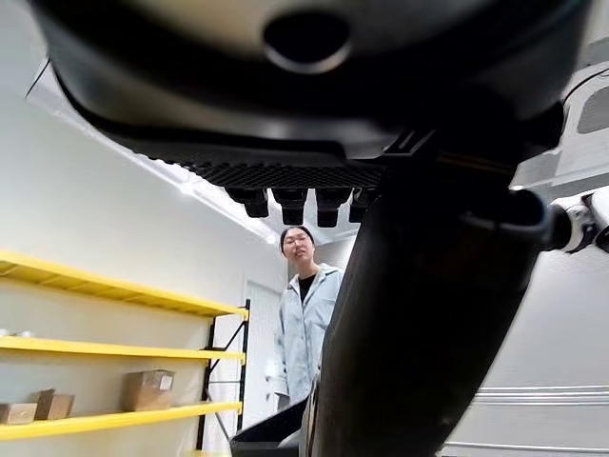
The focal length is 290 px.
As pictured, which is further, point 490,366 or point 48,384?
point 48,384

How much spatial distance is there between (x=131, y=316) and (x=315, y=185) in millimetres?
1872

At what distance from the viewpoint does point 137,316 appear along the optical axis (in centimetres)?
161.3

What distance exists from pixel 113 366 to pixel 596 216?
1934mm

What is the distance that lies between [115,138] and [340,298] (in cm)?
6.6

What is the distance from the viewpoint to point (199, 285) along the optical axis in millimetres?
2051

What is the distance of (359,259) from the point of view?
0.240 ft

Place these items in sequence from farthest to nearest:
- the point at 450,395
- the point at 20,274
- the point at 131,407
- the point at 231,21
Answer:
the point at 131,407
the point at 20,274
the point at 450,395
the point at 231,21

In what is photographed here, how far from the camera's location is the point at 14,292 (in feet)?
4.075

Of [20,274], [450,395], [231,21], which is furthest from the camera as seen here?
[20,274]

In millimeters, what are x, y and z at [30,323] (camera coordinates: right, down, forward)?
(-1265, 373, 1265)

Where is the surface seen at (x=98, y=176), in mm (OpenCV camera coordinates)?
(-1268, -361, 1678)

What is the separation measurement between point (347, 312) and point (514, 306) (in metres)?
0.038

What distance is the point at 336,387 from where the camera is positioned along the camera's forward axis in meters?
0.079

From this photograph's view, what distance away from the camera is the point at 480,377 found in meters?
0.070

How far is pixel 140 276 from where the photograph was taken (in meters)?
1.747

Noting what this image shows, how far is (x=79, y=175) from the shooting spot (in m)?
1.600

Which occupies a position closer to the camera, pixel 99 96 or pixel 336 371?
pixel 99 96

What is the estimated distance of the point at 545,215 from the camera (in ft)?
0.205

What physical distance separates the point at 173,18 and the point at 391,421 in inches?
3.70

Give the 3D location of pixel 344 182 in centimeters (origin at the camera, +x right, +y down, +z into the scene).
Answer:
(0.8, -1.6, 7.9)

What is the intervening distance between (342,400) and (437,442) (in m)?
0.027
